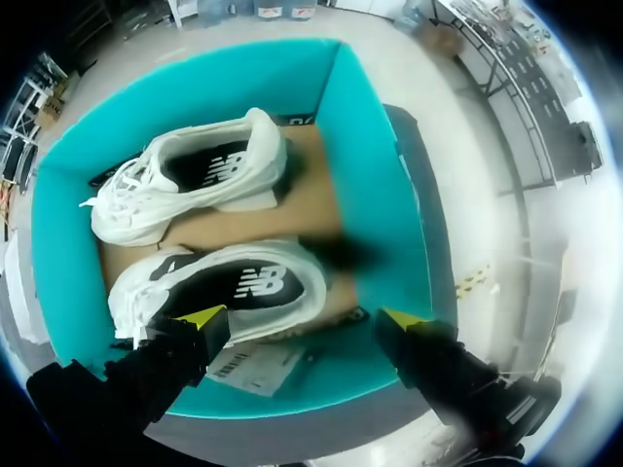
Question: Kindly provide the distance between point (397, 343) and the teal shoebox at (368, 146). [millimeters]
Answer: 144

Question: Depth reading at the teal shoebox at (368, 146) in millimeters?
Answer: 152

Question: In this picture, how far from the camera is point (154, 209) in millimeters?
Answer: 149

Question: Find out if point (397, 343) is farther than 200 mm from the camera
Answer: nope

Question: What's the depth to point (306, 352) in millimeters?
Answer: 177

